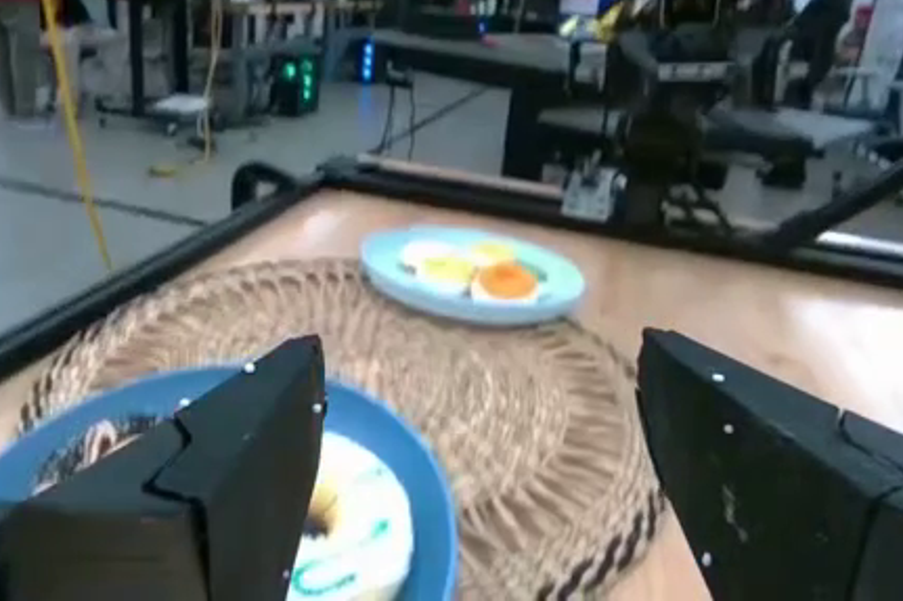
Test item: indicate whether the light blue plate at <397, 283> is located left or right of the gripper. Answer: left
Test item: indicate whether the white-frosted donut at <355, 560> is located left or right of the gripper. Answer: left
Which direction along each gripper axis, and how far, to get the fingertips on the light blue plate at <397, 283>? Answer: 0.024 meters left / 0.157 meters down / 0.371 meters forward
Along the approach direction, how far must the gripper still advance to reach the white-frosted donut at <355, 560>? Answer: 0.091 meters
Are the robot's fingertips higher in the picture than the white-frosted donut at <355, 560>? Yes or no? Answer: yes
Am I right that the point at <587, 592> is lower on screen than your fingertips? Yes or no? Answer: yes
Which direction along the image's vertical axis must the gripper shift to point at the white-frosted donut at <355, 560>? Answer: down
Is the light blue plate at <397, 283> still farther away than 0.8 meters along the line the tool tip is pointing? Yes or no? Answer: no
